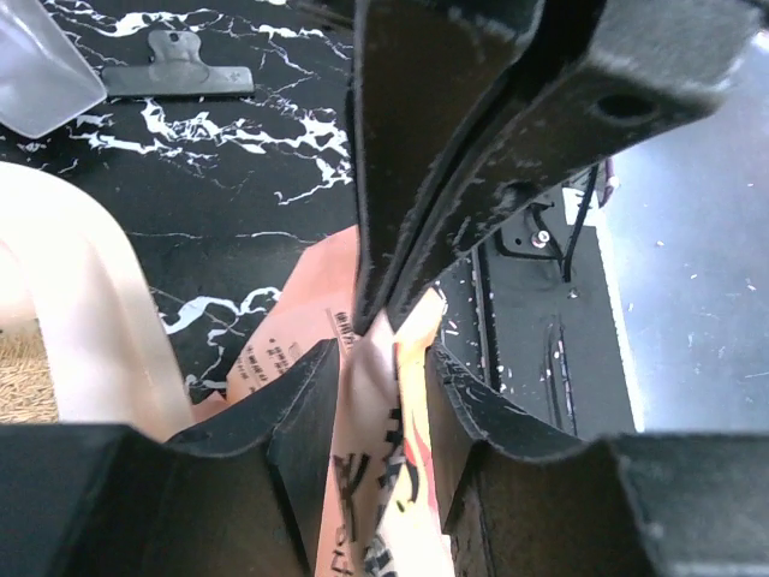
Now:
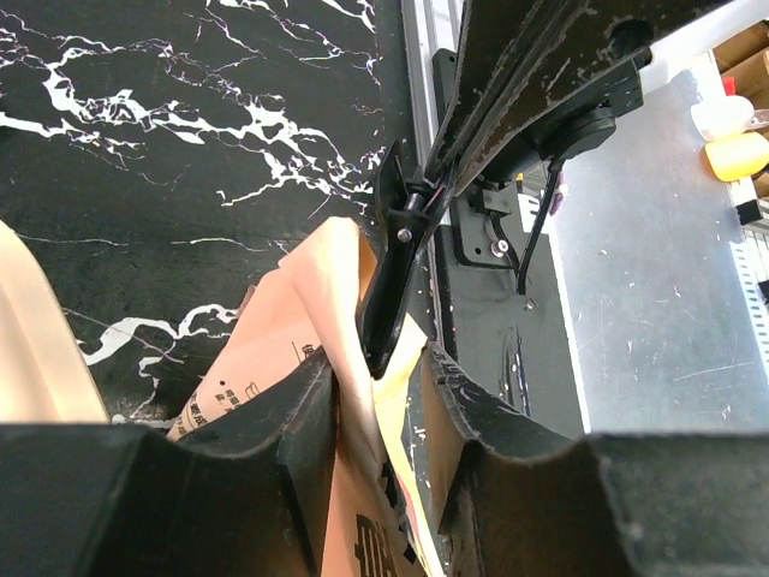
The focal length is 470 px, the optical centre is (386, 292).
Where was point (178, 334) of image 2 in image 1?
[240, 311]
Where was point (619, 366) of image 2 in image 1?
[677, 358]
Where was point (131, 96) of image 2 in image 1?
[207, 117]
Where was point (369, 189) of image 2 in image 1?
hidden
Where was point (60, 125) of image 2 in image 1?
[153, 144]
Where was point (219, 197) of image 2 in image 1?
[276, 197]
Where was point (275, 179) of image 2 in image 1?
[325, 181]
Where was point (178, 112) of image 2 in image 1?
[244, 128]
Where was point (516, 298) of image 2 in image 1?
[559, 287]
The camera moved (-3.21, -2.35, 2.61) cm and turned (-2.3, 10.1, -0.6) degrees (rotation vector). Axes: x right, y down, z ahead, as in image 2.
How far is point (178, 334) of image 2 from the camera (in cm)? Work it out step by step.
Same point in image 1: (240, 311)
Lens distortion: small
Corrected for the turn = (240, 311) rotated by (2.3, -10.1, 0.6) degrees = (143, 291)
Disparity in y = 291 - 334 = -43 px
Pixels from centre = 291 - 292 = -1 px
Depth = (focal length * move down - pixels from centre * move ahead) / disparity = (470 * (-2.35) - (-1) * 2.61) / (-43) = (-1104.5 - (-2.61)) / (-43) = -1101.89 / (-43) = 25.6 cm
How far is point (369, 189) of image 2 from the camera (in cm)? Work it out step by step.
Same point in image 1: hidden, so can't triangulate
Depth by eye ≈ 34.7 cm
